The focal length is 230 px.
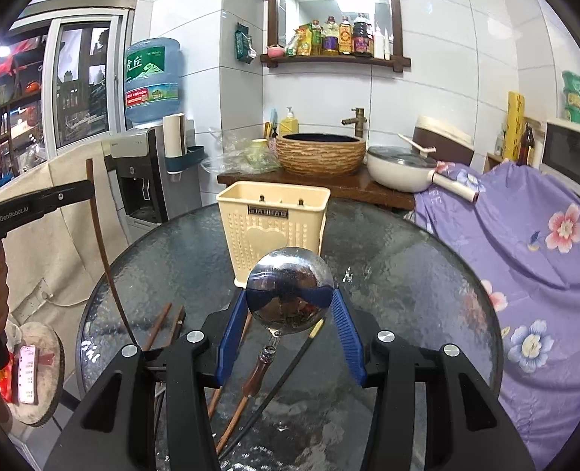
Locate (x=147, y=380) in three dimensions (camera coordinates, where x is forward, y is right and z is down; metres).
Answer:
(0.057, -0.049, 0.051)

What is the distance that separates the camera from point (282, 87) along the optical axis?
1088 mm

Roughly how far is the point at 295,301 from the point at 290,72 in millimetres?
1296

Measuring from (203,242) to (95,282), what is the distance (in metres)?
0.89

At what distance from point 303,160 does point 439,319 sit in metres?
0.70

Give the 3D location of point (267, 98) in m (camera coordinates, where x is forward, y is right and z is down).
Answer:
(1.141, -0.126, -0.779)

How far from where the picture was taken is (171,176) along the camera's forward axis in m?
0.84

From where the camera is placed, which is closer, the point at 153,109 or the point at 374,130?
the point at 153,109

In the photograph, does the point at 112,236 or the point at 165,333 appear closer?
the point at 165,333

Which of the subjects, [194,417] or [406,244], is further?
[406,244]

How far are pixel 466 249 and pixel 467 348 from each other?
0.46m

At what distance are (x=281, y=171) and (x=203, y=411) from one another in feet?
3.16

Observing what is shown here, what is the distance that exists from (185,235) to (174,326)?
0.906 feet

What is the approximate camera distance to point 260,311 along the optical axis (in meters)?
0.12

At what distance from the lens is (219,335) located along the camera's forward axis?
79 mm

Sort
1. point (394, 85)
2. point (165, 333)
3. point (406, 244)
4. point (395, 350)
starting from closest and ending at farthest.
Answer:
point (395, 350), point (165, 333), point (406, 244), point (394, 85)

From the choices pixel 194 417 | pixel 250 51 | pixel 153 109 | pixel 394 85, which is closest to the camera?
pixel 194 417

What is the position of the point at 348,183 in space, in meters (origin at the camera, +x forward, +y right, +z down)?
(0.834, 0.219, -0.196)

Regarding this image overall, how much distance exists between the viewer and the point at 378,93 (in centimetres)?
94.3

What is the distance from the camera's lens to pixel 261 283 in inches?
4.57

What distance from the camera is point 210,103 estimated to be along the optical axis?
84.9 centimetres

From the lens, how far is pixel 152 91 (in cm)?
67.8

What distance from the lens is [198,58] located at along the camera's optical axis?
74.5 cm
